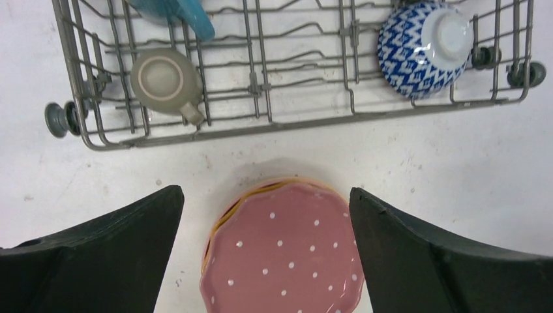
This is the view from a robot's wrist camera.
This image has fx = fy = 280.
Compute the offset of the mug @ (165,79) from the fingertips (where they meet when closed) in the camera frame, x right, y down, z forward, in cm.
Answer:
[-9.5, -9.0, 10.8]
